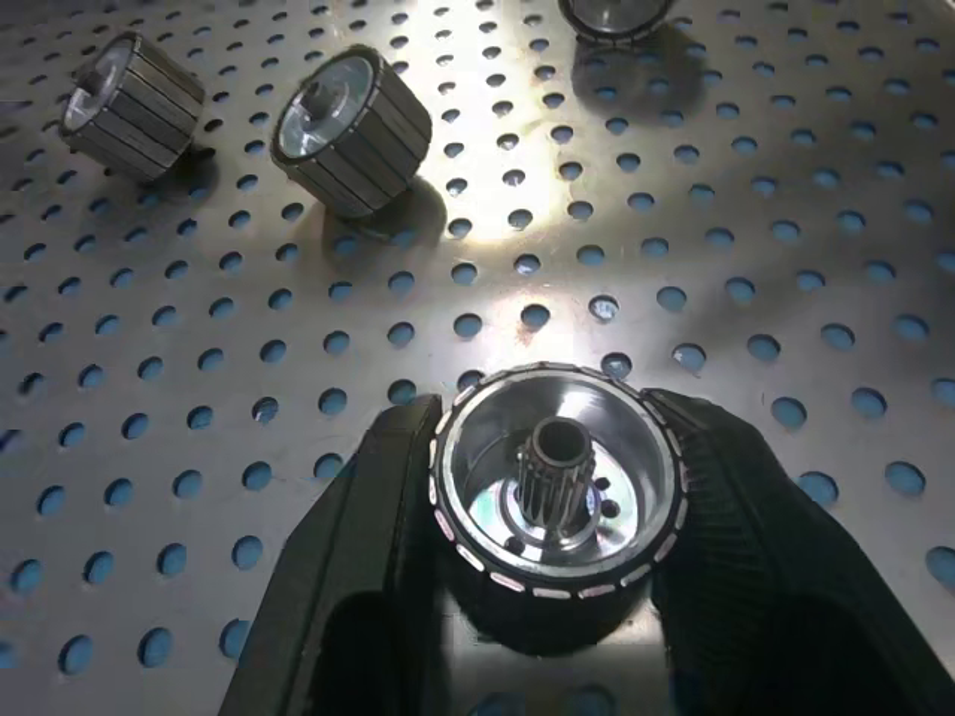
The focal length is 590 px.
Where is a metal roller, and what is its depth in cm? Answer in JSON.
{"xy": [352, 133], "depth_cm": 13.2}
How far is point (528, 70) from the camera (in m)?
0.181
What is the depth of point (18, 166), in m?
0.190
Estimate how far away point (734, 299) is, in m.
0.127
